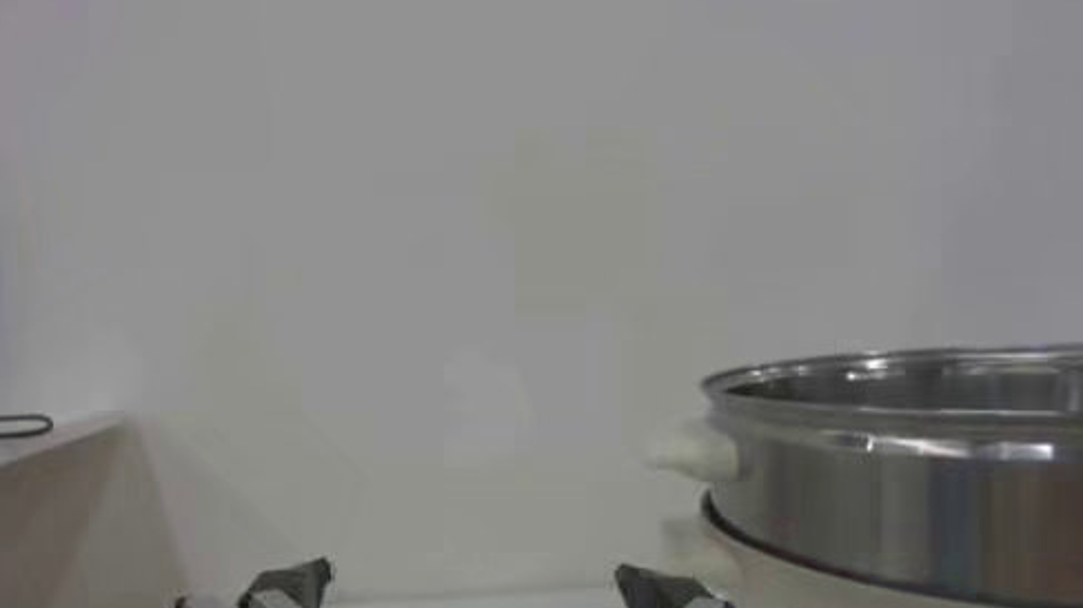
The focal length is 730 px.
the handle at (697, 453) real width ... 4.2 cm
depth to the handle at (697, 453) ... 37.0 cm
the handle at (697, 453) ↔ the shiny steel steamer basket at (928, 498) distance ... 10.9 cm
